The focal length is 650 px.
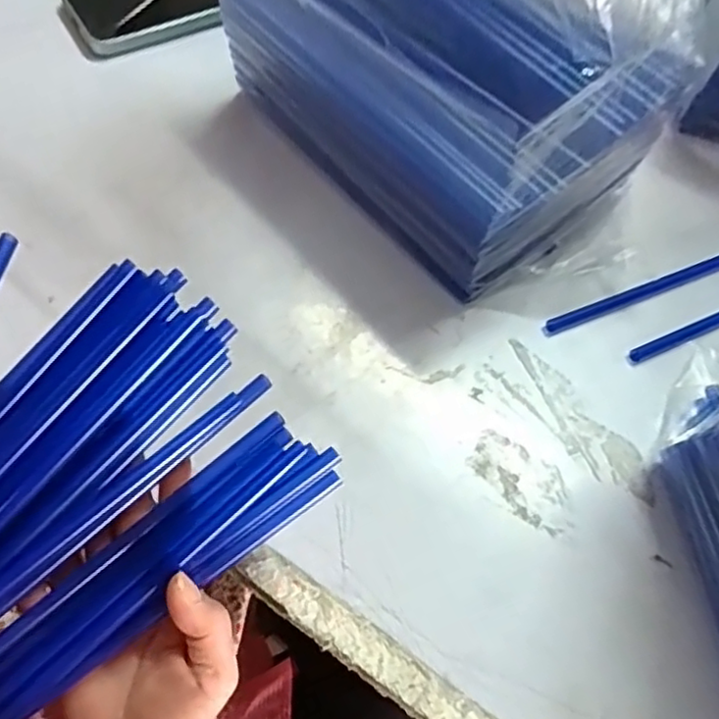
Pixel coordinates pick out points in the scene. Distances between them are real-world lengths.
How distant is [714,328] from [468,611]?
0.267m

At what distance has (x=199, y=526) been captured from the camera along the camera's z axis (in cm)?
28.7

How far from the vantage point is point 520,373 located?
1.440 ft

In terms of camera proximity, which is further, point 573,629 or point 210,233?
point 210,233

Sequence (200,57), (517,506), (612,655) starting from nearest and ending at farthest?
1. (612,655)
2. (517,506)
3. (200,57)

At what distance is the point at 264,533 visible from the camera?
0.299 metres

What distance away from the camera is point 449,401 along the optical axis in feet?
1.372

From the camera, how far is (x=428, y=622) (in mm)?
343

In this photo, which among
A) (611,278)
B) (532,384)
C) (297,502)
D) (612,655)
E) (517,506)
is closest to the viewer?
(297,502)

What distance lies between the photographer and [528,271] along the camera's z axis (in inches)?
18.49

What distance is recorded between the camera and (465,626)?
34.6 cm

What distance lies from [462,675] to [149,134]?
0.416 meters

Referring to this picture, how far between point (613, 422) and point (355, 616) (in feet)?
0.684

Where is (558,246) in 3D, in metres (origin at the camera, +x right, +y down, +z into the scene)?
(0.131, -0.072, 0.481)

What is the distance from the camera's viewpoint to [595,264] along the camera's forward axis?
48.3 centimetres

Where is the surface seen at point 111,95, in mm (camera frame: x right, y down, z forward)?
(-189, -196, 508)

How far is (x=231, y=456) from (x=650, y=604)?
9.64 inches

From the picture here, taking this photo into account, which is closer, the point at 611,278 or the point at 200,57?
the point at 611,278

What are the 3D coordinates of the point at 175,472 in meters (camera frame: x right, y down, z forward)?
(-0.087, 0.054, 0.297)

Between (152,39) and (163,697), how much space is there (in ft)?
1.616

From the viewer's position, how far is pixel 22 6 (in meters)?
0.528

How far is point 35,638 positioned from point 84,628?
0.022m
